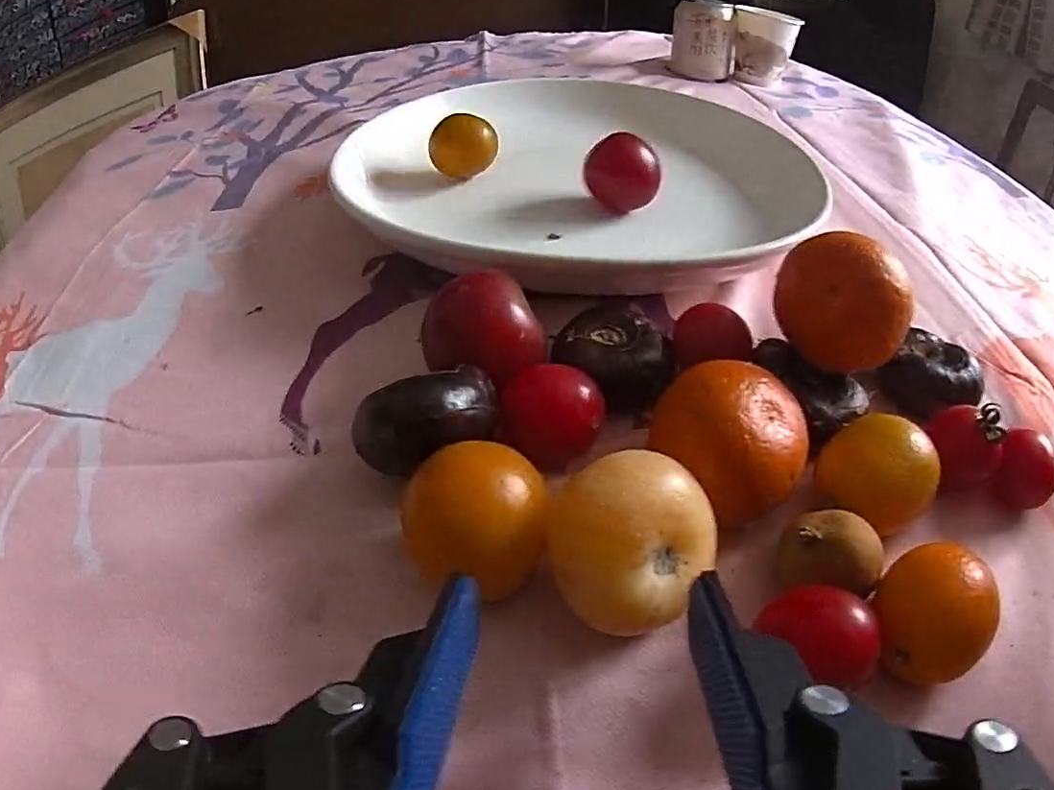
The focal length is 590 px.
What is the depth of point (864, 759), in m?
0.061
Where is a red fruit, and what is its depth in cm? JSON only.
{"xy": [621, 172], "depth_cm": 25.9}
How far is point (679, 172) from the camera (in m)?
0.321
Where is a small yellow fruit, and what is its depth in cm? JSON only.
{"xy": [463, 145], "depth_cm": 28.1}
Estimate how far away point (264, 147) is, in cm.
36.7
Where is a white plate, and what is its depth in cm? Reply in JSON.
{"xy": [744, 215], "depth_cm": 28.8}
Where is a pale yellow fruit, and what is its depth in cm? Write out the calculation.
Location: (631, 543)
Edges: (601, 457), (662, 626)
Span in the image = sqrt((662 - 601)^2 + (626 - 457)^2) = 180 px
Real span ≈ 4.1 cm
Depth = focal length * real span / span in the image = 590 * 4.1 / 180 = 13.4 cm
